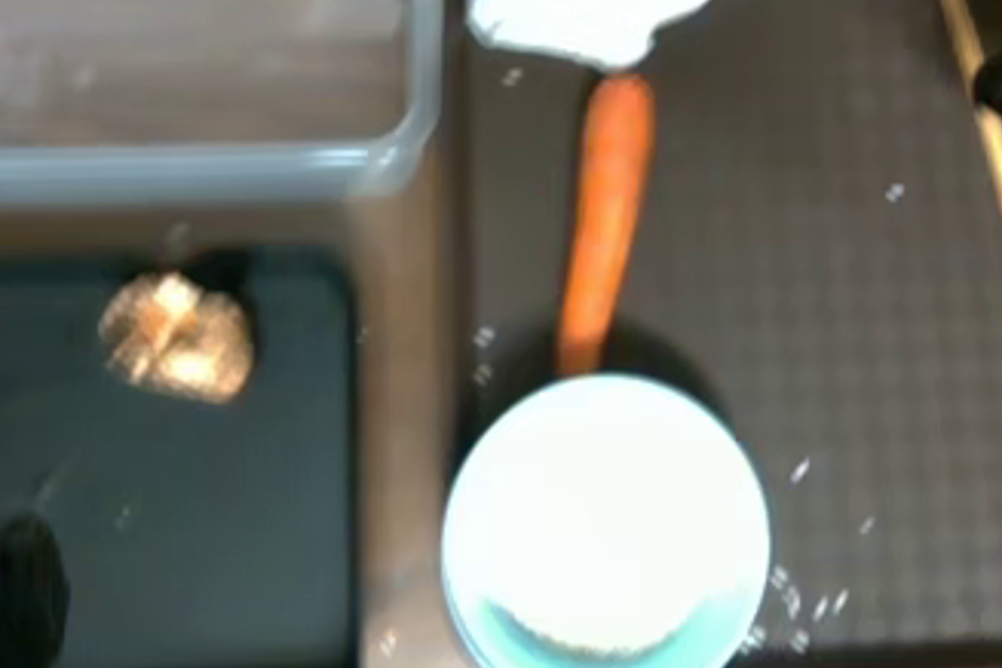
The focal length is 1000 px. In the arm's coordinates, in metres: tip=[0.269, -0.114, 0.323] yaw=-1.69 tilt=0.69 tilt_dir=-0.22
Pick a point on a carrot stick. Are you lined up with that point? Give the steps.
Carrot stick: pixel (617, 142)
Spot straight below the gripper: (479, 471)
Gap right in the picture ≈ 0.055 m
Gap up in the picture ≈ 0.135 m
Picture right, in the arm's axes = (cos(yaw), sin(yaw)) = (cos(-1.69), sin(-1.69)) = (-0.119, -0.993)
Picture up, in the arm's axes = (-sin(yaw), cos(yaw)) = (0.993, -0.119)
Move = gap right * picture right + gap up * picture up = 0.055 * (-0.119, -0.993) + 0.135 * (0.993, -0.119) = (0.128, -0.071) m
New position = tip + move = (0.269, -0.114) + (0.128, -0.071) = (0.397, -0.185) m
Length of the move = sqrt(0.128^2 + (-0.071)^2) = 0.146 m
Lined up (within 0.02 m)? 0.146 >= 0.02, so no
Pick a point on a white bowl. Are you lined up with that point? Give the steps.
White bowl: pixel (605, 516)
Spot straight below the gripper: (479, 471)
Gap right in the picture ≈ 0.052 m
Gap up in the picture ≈ -0.018 m
Picture right, in the arm's axes = (cos(yaw), sin(yaw)) = (cos(-1.69), sin(-1.69)) = (-0.119, -0.993)
Picture up, in the arm's axes = (-sin(yaw), cos(yaw)) = (0.993, -0.119)
Move = gap right * picture right + gap up * picture up = 0.052 * (-0.119, -0.993) + (-0.018) * (0.993, -0.119) = (-0.024, -0.049) m
New position = tip + move = (0.269, -0.114) + (-0.024, -0.049) = (0.245, -0.163) m
Length of the move = sqrt((-0.024)^2 + (-0.049)^2) = 0.055 m
Lined up (within 0.02 m)? 0.055 >= 0.02, so no
